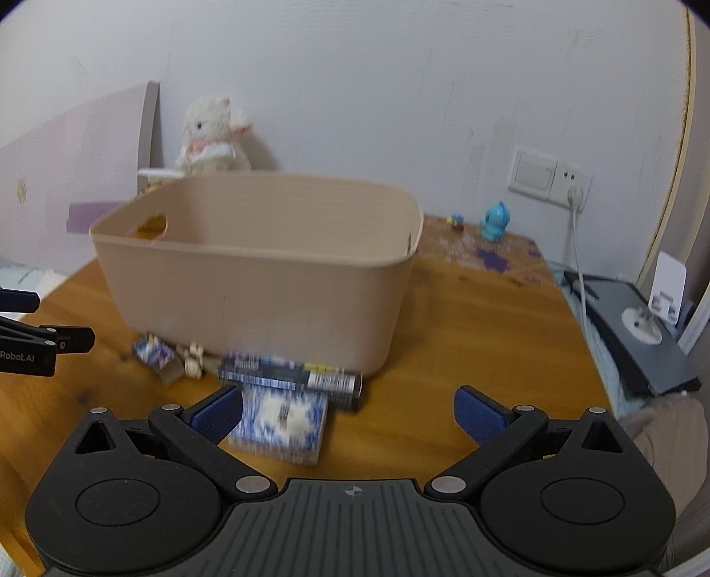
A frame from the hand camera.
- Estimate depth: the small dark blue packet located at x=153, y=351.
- About 25.2 cm.
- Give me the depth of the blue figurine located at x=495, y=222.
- About 53.3 cm.
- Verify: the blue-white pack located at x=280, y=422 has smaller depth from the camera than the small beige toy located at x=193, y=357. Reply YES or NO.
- YES.
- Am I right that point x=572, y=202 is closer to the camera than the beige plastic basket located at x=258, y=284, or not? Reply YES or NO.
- NO.
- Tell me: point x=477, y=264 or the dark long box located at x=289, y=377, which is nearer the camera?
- The dark long box located at x=289, y=377.
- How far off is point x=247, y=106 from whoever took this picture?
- About 56.6 cm.
